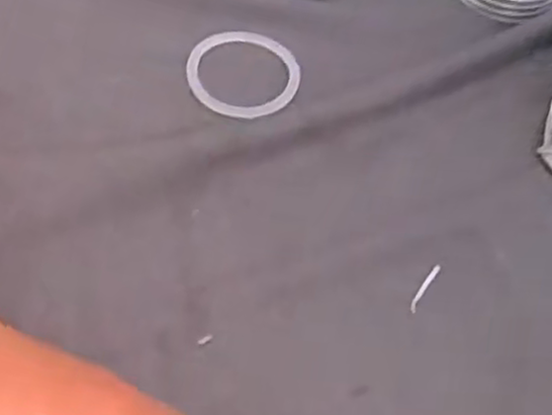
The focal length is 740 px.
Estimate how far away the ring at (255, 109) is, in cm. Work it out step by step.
Edges: (185, 76), (301, 76)
True size ≈ 5.7 cm
Size in pixels = 301 − 185 = 116 px
Depth = focal length × true size / size in pixels = 740 × 5.7 / 116 = 36.4 cm
